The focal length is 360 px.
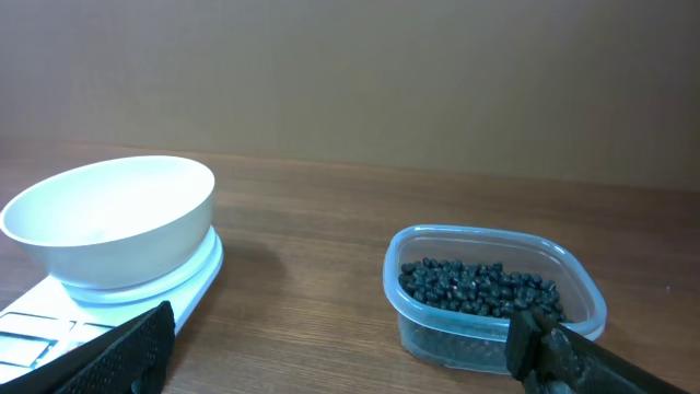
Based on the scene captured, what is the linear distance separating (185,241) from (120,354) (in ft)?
0.821

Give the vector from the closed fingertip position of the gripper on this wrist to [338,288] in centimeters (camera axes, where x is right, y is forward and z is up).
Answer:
(-0.8, 26.8, -5.9)

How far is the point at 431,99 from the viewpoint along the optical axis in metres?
0.546

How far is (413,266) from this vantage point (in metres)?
0.312

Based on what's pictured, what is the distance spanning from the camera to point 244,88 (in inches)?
23.18

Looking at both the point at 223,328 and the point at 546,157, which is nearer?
the point at 223,328

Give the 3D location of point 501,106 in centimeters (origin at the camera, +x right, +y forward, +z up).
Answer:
(23.4, 53.4, 13.5)

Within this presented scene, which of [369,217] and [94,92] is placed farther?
[94,92]

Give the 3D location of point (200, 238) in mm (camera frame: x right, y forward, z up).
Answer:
(-135, 328, -39)

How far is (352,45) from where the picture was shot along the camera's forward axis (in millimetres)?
528

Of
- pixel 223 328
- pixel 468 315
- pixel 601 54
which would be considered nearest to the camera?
pixel 468 315

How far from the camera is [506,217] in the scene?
1.599ft

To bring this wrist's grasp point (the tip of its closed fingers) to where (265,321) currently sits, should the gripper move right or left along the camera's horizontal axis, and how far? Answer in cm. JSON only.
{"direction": "left", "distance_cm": 7.4}

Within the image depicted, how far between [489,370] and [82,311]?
33.9 cm

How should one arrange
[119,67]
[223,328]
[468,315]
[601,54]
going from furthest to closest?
[119,67], [601,54], [223,328], [468,315]

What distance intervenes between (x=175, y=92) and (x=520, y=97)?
1.848ft

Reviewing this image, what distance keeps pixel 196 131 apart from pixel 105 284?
41.4 centimetres

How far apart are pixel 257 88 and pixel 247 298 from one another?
36.9 centimetres

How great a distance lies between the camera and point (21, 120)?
2.293ft

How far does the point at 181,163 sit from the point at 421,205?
0.317 m

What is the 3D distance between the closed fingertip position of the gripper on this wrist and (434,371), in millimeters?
229

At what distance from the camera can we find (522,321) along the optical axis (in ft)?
0.299

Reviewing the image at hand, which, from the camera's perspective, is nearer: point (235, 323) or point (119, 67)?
point (235, 323)

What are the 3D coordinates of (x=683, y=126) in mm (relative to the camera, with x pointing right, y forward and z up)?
(483, 504, 100)

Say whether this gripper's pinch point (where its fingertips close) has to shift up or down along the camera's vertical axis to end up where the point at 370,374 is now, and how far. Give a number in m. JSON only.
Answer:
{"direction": "down", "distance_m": 0.107}

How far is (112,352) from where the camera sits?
7.0 centimetres

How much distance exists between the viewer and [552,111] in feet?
1.719
